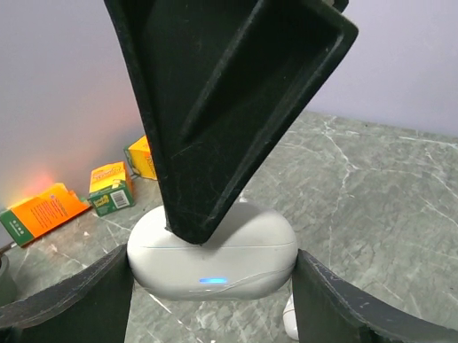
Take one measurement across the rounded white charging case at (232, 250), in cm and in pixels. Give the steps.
True size ≈ 6.4 cm
Opposite edges: (128, 252), (296, 249)
Size in pixels = √((296 - 128)² + (252 - 249)²) = 168 px
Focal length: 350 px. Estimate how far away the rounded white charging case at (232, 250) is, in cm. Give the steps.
Distance = focal length · true size / size in pixels = 350 · 6.4 / 168 = 13.3 cm
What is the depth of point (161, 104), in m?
0.102
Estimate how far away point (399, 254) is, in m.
0.454
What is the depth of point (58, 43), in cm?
62.3
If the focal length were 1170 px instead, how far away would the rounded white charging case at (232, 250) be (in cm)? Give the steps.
Distance = focal length · true size / size in pixels = 1170 · 6.4 / 168 = 44.6 cm
